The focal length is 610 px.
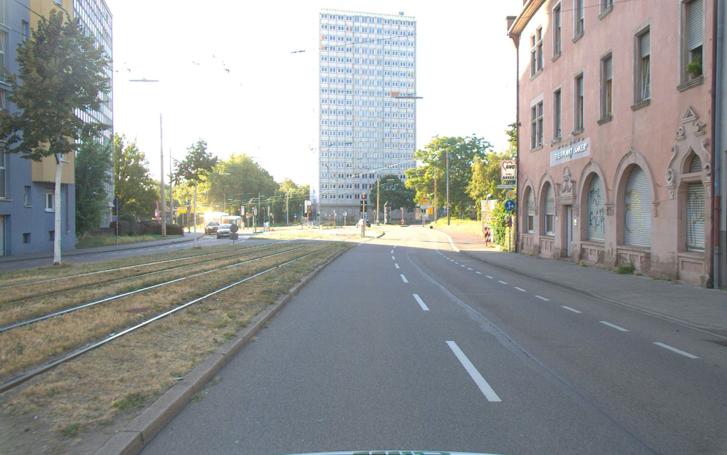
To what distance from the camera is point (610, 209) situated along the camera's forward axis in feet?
68.3

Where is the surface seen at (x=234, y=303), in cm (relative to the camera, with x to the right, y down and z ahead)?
(-240, 136, 1090)

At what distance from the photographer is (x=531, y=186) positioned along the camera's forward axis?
31972 millimetres

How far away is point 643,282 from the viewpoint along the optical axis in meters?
16.4

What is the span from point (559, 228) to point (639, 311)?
1516cm

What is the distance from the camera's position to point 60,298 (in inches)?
447

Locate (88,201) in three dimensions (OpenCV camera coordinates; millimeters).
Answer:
(-18349, -1372, 39923)

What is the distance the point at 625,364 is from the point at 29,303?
9.46 m

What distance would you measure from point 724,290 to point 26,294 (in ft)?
49.2

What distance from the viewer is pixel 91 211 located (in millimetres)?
40678

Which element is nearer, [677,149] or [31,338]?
[31,338]

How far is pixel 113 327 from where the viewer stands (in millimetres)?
7908

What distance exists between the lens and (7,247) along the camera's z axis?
31244 millimetres

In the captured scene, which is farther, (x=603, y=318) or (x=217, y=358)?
(x=603, y=318)

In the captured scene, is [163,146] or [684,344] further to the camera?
[163,146]

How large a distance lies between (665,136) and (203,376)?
15.2 meters

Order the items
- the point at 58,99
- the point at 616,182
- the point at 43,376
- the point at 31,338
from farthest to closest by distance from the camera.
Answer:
the point at 616,182
the point at 58,99
the point at 31,338
the point at 43,376

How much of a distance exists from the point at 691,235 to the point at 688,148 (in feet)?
7.15

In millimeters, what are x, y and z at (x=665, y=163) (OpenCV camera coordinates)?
(8210, -1578, 16951)

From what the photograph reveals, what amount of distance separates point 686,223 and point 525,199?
1783cm

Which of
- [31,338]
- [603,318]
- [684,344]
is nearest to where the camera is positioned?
[31,338]

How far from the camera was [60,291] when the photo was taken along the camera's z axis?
12607 millimetres

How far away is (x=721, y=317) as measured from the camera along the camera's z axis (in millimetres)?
10809
